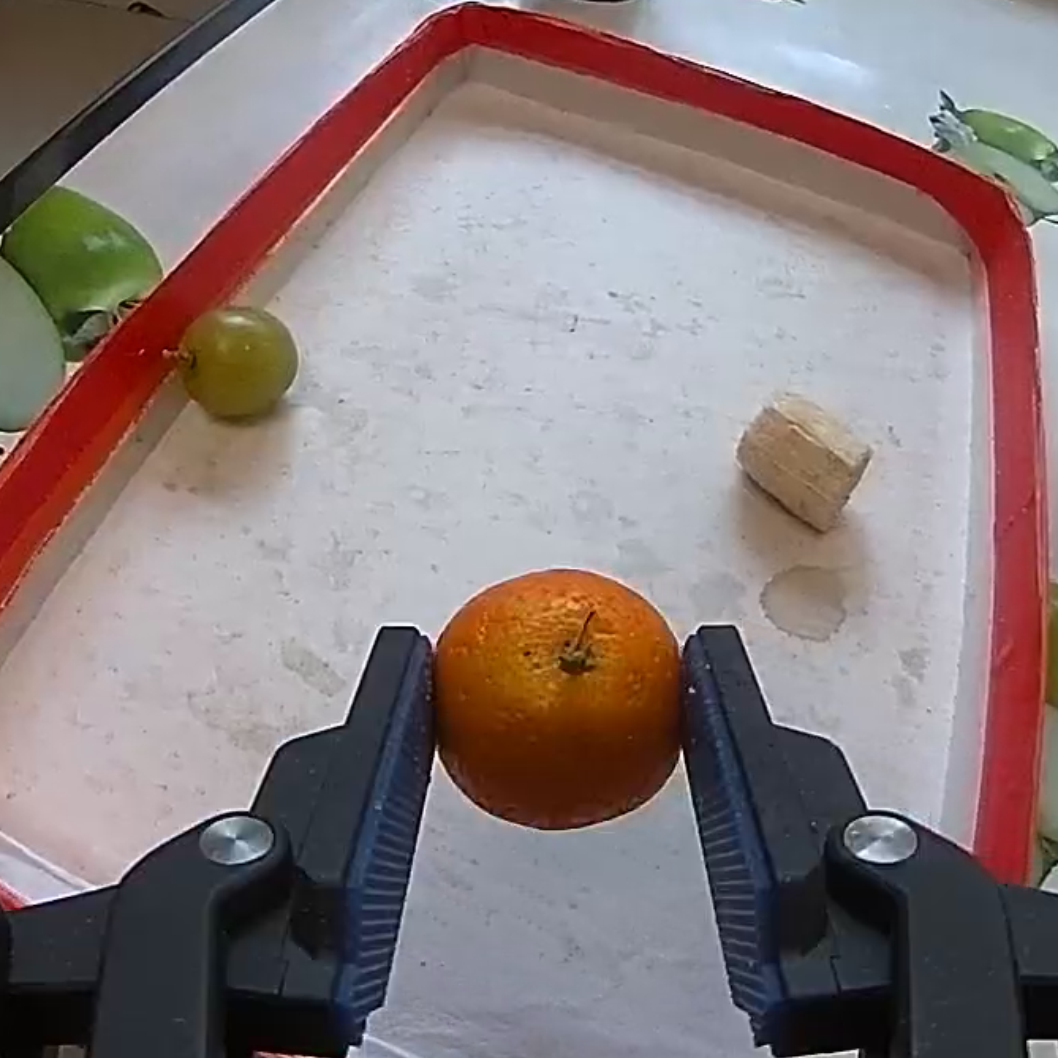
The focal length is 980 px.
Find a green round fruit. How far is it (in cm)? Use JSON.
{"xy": [241, 361], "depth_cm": 21.2}
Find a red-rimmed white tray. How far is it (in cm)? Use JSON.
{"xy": [1008, 380], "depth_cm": 25.6}
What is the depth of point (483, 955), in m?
0.154
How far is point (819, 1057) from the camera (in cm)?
14.7
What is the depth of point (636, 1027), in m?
0.149
